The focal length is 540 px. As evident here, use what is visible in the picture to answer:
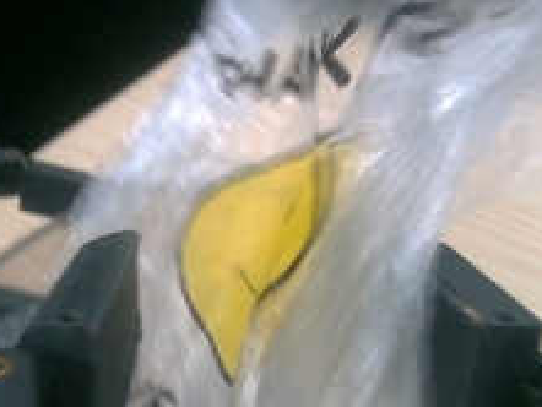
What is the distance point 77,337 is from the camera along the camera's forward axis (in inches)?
2.71

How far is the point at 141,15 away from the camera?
1221 mm

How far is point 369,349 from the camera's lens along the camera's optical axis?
0.303ft

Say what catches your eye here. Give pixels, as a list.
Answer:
- bag (280, 231)

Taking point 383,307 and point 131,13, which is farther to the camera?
point 131,13

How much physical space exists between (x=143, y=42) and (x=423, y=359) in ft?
4.16

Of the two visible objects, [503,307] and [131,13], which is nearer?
[503,307]

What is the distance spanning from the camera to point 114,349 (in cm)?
8.1

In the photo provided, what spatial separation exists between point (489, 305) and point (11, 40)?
1.19 metres

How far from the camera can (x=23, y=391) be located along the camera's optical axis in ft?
0.19

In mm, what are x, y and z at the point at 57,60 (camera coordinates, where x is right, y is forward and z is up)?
(-466, 1134, 314)

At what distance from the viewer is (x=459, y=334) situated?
79 mm

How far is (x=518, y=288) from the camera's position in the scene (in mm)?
309

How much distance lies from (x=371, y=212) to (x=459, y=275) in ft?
0.08

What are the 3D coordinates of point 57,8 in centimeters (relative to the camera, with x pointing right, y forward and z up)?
(-45.1, 109.9, 41.2)

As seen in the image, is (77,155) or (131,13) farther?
(131,13)

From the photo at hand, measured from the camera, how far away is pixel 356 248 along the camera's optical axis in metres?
0.10
